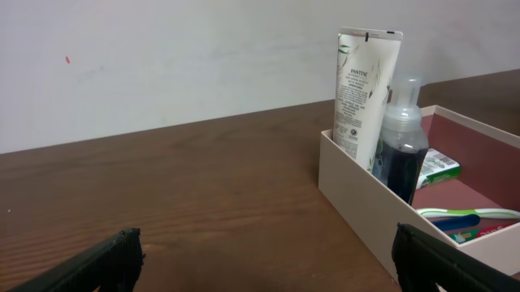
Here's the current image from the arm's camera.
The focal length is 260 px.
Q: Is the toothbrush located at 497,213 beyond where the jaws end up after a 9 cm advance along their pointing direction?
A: Yes
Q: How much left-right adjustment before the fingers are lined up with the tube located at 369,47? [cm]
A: 10.4 cm right
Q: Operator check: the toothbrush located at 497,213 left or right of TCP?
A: Right
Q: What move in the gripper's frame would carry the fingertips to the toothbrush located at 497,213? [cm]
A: 27.2 cm right; 12.9 cm down; 16.6 cm forward
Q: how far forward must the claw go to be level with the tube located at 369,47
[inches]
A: 7.8 in
